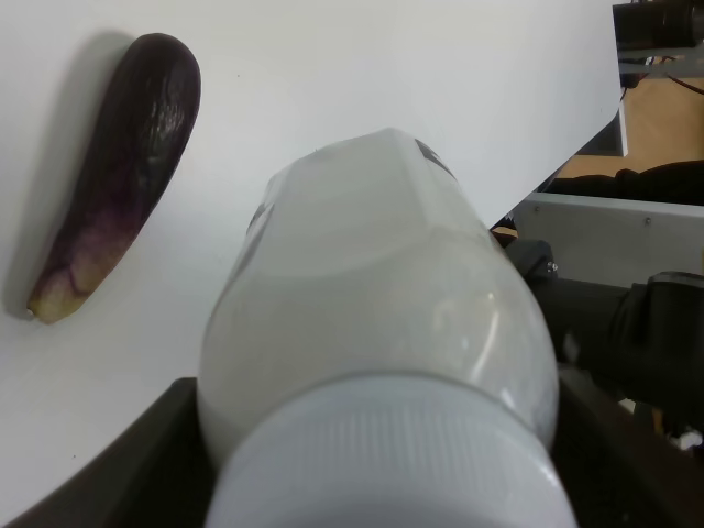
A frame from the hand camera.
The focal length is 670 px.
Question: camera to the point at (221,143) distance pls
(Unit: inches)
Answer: 15.7 in

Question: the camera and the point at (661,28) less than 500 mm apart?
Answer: no

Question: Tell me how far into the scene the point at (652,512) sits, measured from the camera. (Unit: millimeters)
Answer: 72 mm

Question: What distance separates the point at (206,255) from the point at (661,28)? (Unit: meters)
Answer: 0.672 m

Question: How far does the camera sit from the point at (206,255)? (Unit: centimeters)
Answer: 40.4 cm

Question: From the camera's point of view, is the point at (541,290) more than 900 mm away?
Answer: no

